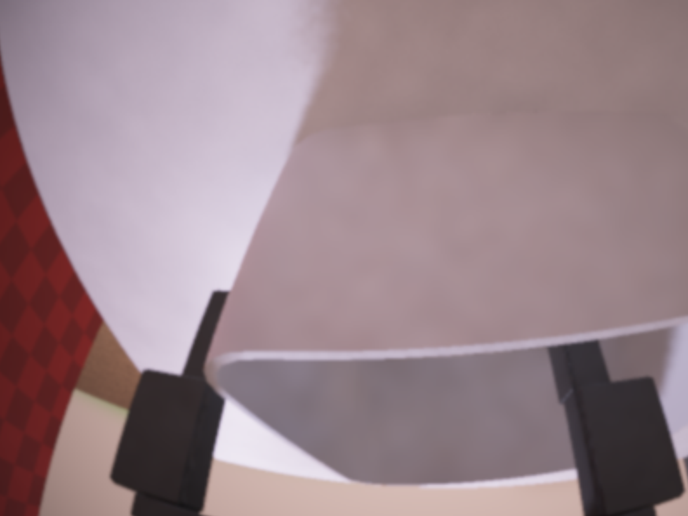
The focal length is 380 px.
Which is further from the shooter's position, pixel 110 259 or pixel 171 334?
pixel 171 334

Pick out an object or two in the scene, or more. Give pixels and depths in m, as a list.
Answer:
- bin [496, 277]: 0.054 m

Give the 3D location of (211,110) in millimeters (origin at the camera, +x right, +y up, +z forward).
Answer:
(-41, 42, 101)

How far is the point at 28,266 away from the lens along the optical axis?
1.395 feet

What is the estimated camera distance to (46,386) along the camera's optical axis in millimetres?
473

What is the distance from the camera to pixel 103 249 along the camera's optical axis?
0.525ft

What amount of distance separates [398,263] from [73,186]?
5.81 inches

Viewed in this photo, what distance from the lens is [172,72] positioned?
93 millimetres

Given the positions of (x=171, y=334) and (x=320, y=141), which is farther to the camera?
(x=171, y=334)

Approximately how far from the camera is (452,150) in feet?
0.264

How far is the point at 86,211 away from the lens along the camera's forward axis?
14.2cm

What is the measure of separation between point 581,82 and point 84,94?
0.503ft

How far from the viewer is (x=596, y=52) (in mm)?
70

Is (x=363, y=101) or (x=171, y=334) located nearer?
(x=363, y=101)

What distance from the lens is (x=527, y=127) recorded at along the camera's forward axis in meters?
0.081

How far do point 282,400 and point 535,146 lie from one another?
0.091m

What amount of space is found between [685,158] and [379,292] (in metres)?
0.079

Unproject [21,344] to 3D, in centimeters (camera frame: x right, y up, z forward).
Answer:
(-49.0, -12.9, 41.6)
